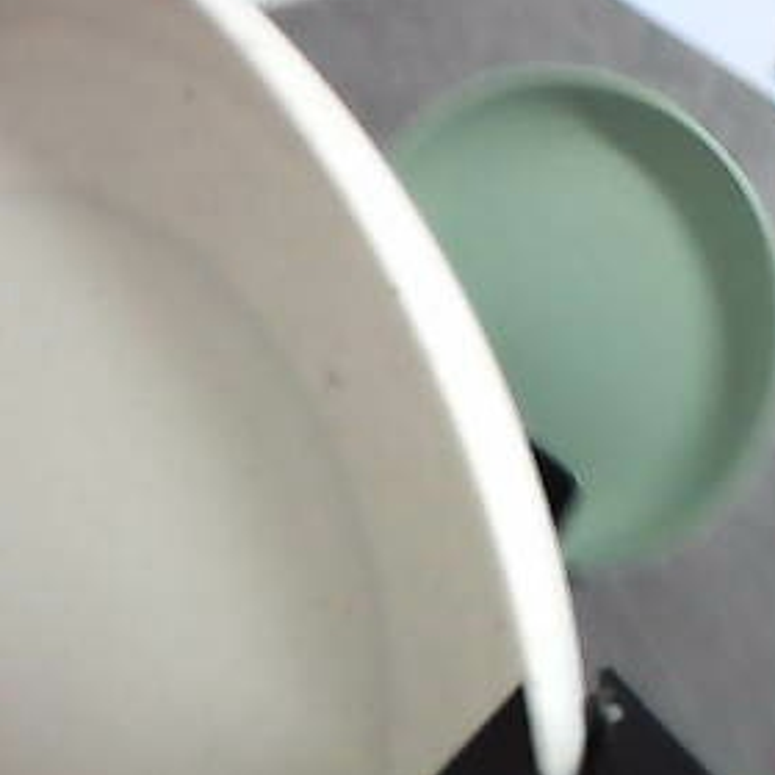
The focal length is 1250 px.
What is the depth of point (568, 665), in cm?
11.3
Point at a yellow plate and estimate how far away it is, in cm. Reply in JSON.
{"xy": [56, 491], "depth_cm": 18.5}
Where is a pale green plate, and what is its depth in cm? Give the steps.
Pixel: (621, 305)
Opposite edges: (527, 71), (716, 499)
Apparent span = sqrt((716 - 527)**2 + (499 - 71)**2) = 468 px
True span ~ 18.0 cm
Depth = focal length * true span / apparent span = 1250 * 18.0 / 468 = 48.1 cm
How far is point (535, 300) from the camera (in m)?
0.51
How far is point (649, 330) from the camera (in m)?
0.49
